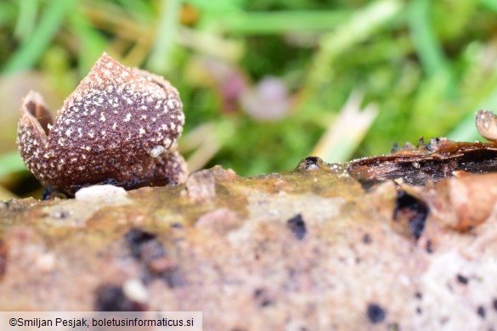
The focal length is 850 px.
* **the warty fungal cap physical width:** 12 millimetres
